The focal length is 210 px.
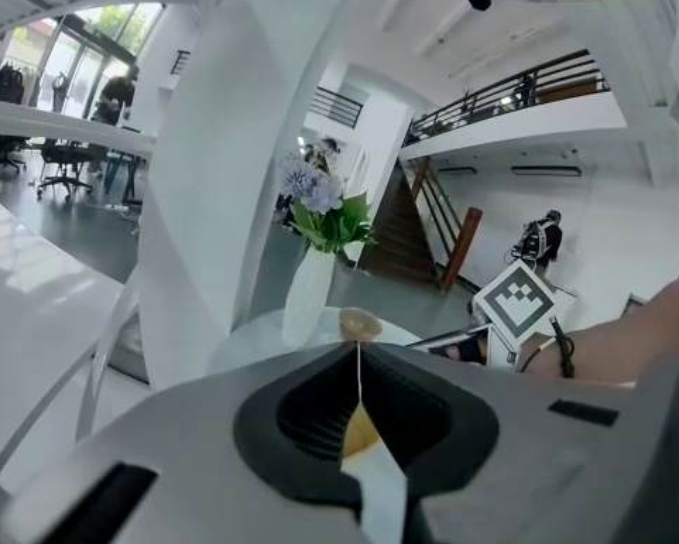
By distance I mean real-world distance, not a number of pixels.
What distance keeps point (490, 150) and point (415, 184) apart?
1745mm

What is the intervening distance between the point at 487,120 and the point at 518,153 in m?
0.827

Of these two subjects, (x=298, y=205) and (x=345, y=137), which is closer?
(x=298, y=205)

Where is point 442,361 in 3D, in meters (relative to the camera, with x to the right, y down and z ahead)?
(0.045, 0.041, 0.088)

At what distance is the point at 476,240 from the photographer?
11.727 feet

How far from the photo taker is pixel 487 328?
0.597ft

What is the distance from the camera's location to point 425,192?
12.865ft

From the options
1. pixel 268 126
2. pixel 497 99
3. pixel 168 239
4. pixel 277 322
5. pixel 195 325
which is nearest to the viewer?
pixel 268 126

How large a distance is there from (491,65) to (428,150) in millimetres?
2633

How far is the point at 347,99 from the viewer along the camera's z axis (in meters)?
4.335

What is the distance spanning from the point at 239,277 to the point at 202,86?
33.3cm

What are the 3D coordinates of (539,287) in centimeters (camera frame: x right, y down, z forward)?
(19.3, 2.2, 15.9)

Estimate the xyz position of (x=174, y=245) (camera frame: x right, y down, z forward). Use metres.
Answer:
(-0.296, -0.039, 0.334)

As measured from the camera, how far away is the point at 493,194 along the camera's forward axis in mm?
3218

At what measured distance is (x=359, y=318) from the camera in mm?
574

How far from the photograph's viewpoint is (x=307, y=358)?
0.096 metres

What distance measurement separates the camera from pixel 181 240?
1.093 ft

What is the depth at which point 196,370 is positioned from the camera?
1.470 feet

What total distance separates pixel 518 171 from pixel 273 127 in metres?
4.077

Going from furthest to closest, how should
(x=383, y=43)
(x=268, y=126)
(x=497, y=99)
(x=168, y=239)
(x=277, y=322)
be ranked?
(x=383, y=43), (x=497, y=99), (x=277, y=322), (x=168, y=239), (x=268, y=126)

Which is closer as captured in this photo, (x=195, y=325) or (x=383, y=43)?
(x=195, y=325)

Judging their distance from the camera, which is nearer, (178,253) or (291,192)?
(291,192)

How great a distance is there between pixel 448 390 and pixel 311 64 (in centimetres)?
45.0
